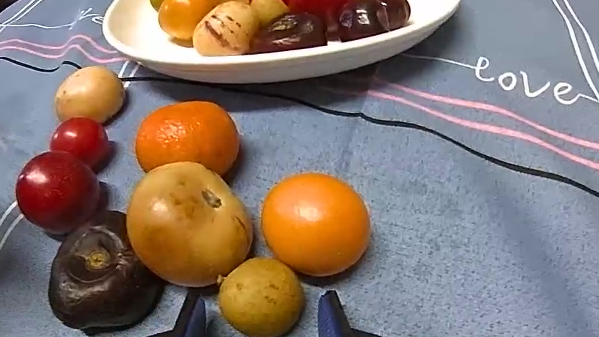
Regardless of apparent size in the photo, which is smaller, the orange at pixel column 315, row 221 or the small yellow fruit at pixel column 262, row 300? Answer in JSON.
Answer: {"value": "small yellow fruit"}
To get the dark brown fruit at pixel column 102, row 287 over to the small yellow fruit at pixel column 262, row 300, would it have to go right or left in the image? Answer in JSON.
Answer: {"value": "right"}
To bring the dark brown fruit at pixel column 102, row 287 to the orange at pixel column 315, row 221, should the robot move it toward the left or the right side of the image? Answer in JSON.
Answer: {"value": "right"}
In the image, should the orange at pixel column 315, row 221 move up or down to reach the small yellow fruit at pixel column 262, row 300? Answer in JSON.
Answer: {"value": "down"}
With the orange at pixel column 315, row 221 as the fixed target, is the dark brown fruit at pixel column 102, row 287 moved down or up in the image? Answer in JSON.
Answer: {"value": "up"}
